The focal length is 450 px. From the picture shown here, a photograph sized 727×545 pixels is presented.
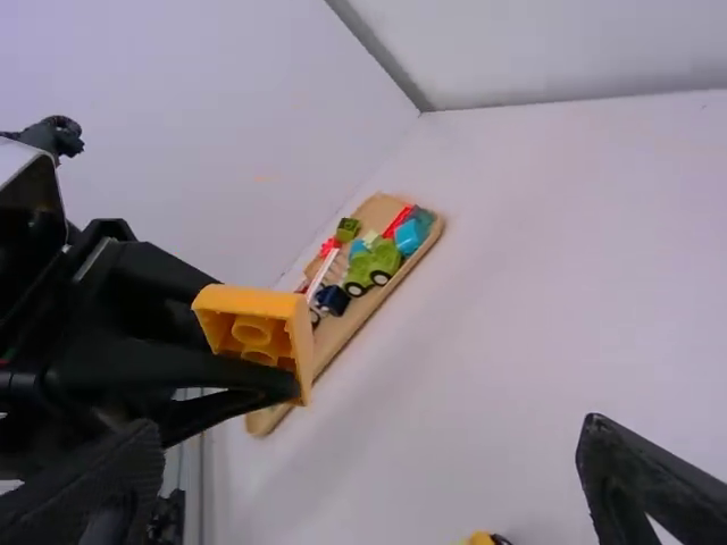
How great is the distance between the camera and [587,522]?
0.252 m

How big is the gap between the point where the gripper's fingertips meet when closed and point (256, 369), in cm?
7.6

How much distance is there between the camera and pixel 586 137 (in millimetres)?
474

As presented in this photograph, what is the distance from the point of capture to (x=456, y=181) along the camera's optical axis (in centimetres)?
62.2

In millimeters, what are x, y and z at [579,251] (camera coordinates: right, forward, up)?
(185, 382, 23)

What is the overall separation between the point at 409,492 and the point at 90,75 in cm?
74.8

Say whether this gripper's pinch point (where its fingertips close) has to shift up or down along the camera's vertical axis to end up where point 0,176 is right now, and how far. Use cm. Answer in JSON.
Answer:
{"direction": "up", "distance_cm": 6.3}

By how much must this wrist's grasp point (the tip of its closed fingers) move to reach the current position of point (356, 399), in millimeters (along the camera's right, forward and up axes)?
(-10, 383, -95)

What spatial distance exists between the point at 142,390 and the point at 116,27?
2.443 feet

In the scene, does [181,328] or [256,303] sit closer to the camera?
[256,303]

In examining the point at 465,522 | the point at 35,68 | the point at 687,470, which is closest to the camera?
the point at 687,470

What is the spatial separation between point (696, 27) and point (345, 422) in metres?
0.485

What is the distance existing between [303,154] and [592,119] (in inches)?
20.08

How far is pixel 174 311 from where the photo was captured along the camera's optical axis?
0.624ft

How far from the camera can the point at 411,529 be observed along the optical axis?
1.089ft

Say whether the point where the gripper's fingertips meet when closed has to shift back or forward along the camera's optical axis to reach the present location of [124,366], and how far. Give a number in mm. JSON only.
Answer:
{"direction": "forward", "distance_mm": 54}

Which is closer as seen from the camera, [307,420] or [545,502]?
[545,502]

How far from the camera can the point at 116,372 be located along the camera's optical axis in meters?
0.147

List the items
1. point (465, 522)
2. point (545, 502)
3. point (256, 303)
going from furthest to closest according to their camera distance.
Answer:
point (465, 522), point (545, 502), point (256, 303)

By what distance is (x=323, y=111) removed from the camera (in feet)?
2.725

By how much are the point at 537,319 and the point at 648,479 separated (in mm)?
315

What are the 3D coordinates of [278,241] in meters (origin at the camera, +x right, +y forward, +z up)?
(-0.166, 0.863, 0.071)

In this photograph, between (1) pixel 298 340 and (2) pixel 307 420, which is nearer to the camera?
(1) pixel 298 340

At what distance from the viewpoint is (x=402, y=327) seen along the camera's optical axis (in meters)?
0.499

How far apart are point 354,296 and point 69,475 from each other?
0.539 metres

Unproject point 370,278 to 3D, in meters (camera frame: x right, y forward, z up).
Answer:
(0.008, 0.572, -0.001)

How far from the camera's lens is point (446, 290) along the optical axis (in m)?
0.482
